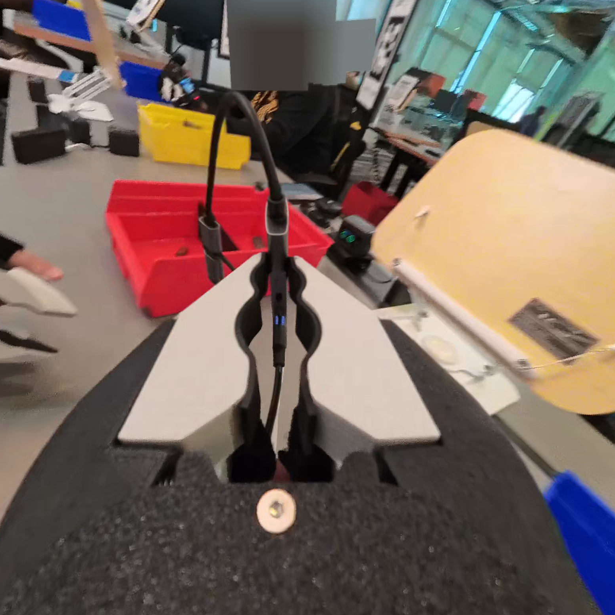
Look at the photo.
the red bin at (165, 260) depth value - 13.6in
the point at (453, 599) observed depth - 1.8in
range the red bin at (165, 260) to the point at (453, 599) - 14.3in
